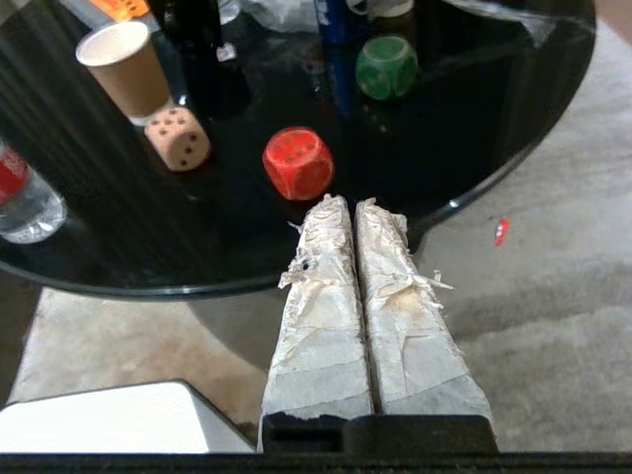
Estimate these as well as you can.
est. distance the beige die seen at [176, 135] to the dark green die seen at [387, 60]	23.1 cm.
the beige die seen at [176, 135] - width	5.1 cm.
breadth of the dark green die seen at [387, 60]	6.6 cm.
